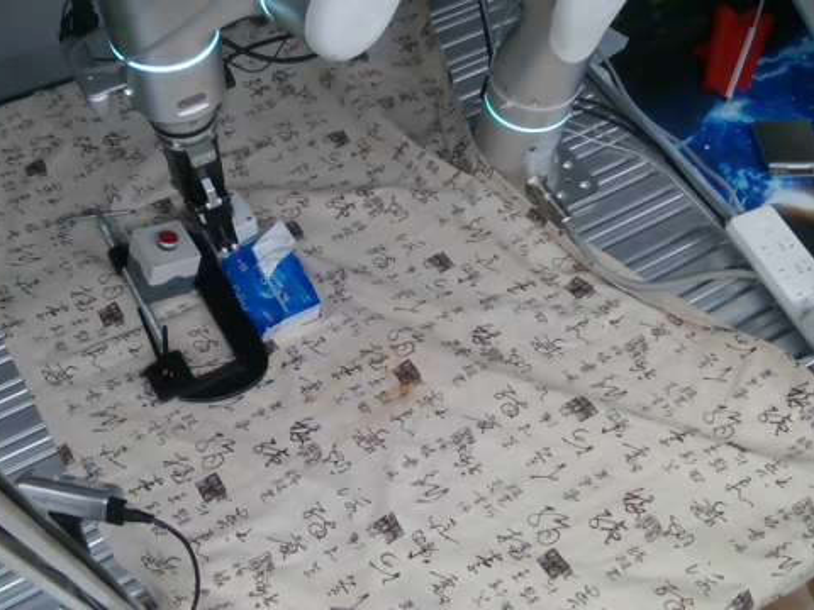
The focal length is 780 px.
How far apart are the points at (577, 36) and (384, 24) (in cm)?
37.2
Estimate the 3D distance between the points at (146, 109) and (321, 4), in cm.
21.8
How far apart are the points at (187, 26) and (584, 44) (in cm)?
53.5
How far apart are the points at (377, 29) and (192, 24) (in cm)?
15.9
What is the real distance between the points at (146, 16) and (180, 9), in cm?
2.9
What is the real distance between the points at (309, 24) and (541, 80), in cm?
47.7
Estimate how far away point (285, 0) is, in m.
0.648
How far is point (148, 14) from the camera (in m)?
0.645
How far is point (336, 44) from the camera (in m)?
0.655
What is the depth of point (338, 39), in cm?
65.0
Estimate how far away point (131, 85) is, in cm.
73.5
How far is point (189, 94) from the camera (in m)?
0.734
